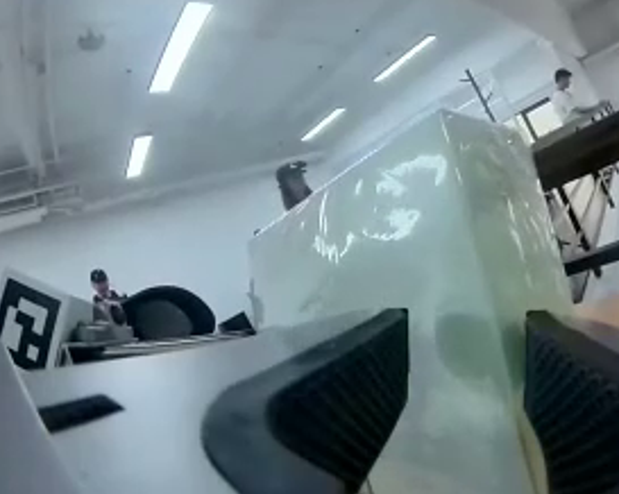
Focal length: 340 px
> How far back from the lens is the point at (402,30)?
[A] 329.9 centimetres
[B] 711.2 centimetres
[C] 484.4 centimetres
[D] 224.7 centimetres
[C]
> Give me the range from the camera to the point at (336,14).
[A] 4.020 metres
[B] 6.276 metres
[A]
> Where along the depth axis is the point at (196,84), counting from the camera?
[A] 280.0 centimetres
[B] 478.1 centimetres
[B]
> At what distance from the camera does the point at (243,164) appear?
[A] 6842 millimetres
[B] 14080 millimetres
[A]
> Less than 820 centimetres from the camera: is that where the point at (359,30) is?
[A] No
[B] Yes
[B]
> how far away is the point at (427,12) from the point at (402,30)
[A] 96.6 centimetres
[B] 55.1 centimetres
[B]
